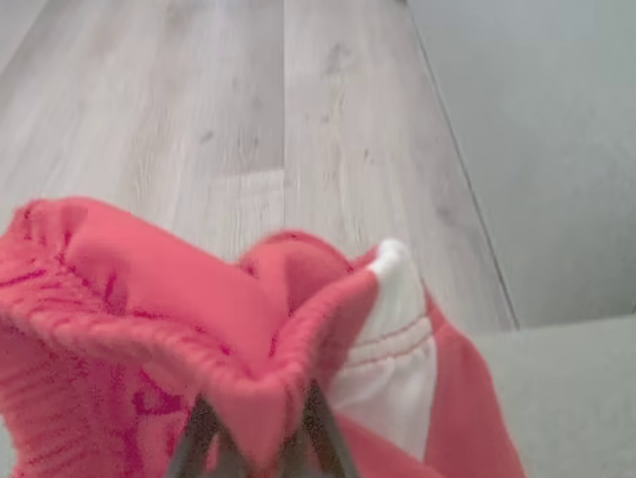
[INFO] the spot at 455,298 camera range: 865 millimeters
[INFO] greater camera distance (the spot at 16,163, the spot at 232,214): the spot at 16,163
[INFO] point-to-point distance the spot at 232,214–the spot at 455,298: 402 millimeters
